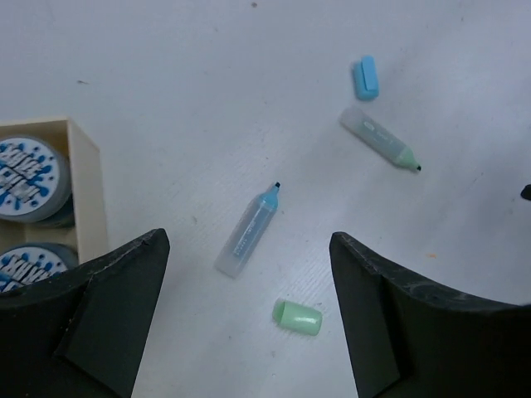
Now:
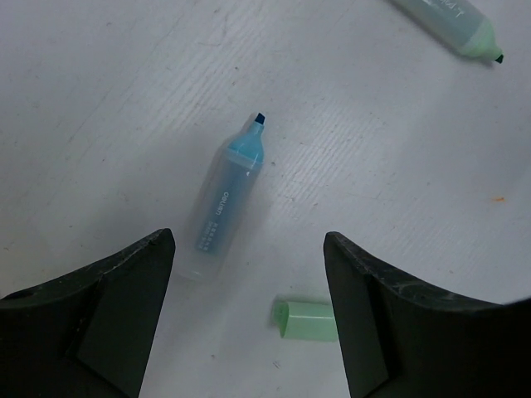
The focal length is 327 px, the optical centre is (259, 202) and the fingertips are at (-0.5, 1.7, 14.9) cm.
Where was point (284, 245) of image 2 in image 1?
[286, 264]
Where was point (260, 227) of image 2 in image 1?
[271, 250]
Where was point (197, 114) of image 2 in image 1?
[243, 179]
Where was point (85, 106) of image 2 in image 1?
[184, 168]
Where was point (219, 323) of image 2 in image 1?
[237, 312]
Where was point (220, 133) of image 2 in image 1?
[254, 191]
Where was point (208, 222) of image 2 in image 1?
[241, 238]
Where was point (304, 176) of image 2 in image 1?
[301, 222]
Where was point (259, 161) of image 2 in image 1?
[275, 207]
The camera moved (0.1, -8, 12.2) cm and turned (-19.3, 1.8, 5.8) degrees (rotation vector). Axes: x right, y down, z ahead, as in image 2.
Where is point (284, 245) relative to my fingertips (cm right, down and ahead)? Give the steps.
In image 1: (286, 264)
Lens distortion: small
Without the rotation = (286, 264) rotated by (19.3, -1.8, -5.8) degrees = (276, 150)
Parallax in y = 150 - 245 = -95 px
Pixels from centre = 150 - 202 = -52 px
Depth = (focal length * move down - pixels from centre * move ahead) / parallax = (327 * (-8) - (-52) * 12.2) / (-95) = (-2616 - (-634.4)) / (-95) = -1981.6 / (-95) = 20.9 cm
Right of the camera = (x - centre x) * depth / focal length = (284 - 259) * 20.9 / 327 = 1.6 cm
Down from the camera = (y - centre y) * depth / focal length = (245 - 202) * 20.9 / 327 = 2.7 cm
From the fingertips = (right, down, depth) - fingertips = (1.6, 2.7, 20.9) - (-0.5, 1.7, 14.9) = (2.1, 1.0, 6.0) cm
Between the fingers? no
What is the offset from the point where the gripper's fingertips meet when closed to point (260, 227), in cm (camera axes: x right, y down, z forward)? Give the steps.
In image 1: (271, 250)
Lens distortion: small
Without the rotation = (271, 250) rotated by (19.3, -1.8, -5.8) degrees = (260, 138)
Parallax in y = 138 - 227 = -89 px
Pixels from centre = 138 - 202 = -64 px
Depth = (focal length * move down - pixels from centre * move ahead) / parallax = (327 * (-8) - (-64) * 12.2) / (-89) = (-2616 - (-780.8)) / (-89) = -1835.2 / (-89) = 20.6 cm
Right of the camera = (x - centre x) * depth / focal length = (260 - 259) * 20.6 / 327 = 0.1 cm
Down from the camera = (y - centre y) * depth / focal length = (227 - 202) * 20.6 / 327 = 1.6 cm
From the fingertips = (right, down, depth) - fingertips = (0.1, 1.6, 20.6) - (-0.5, 1.7, 14.9) = (0.6, -0.1, 5.7) cm
Between the fingers? no
